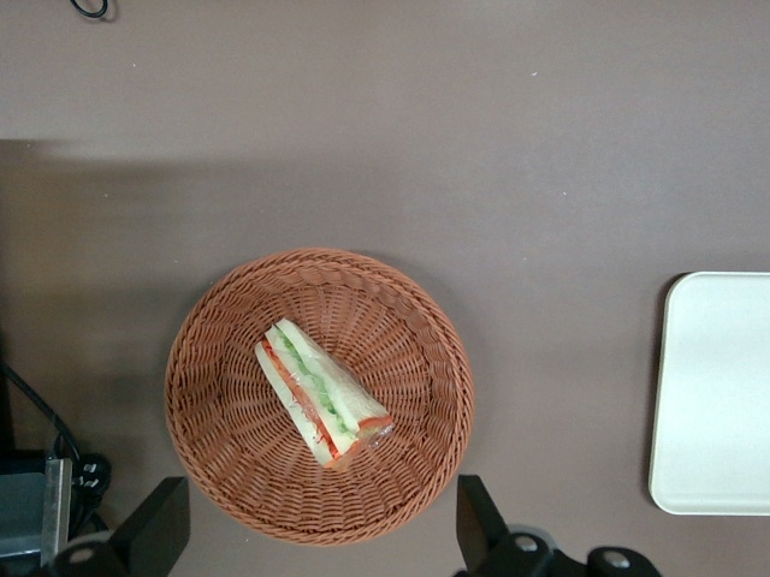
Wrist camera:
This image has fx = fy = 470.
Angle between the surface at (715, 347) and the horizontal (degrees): 0
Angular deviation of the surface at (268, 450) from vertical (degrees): 85
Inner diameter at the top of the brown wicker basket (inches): 10.6
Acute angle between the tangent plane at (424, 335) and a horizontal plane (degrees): 62
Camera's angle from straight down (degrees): 5
